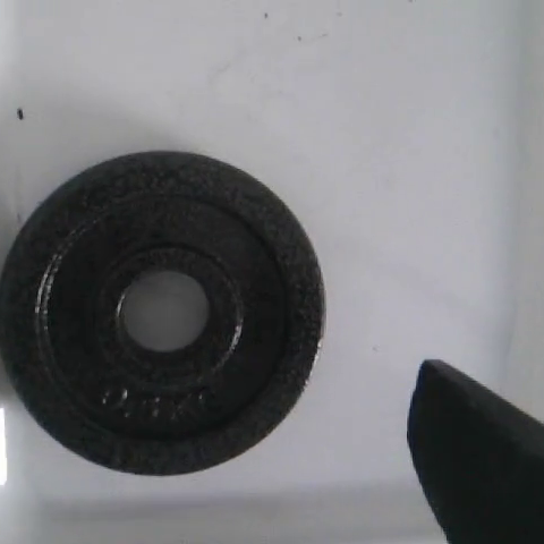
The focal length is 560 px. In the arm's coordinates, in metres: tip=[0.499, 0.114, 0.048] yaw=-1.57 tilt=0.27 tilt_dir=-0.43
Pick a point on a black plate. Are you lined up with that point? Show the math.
Black plate: pixel (161, 313)
Where the gripper would land: (185, 345)
Gap right in the picture: about -0.007 m
Gap up in the picture: about 0.008 m
Picture right, in the arm's axes = (cos(yaw), sin(yaw)) = (cos(-1.57), sin(-1.57)) = (0.001, -1.000)
Picture up, in the arm's axes = (-sin(yaw), cos(yaw)) = (1.000, 0.001)
Move = gap right * picture right + gap up * picture up = -0.007 * (0.001, -1.000) + 0.008 * (1.000, 0.001) = (0.008, 0.007) m
Target = tip + move = (0.499, 0.114) + (0.008, 0.007) = (0.507, 0.121) m
Length of the move = sqrt(0.008^2 + 0.007^2) = 0.011 m
Lined up (within 0.02 m)? 0.011 < 0.02, so yes
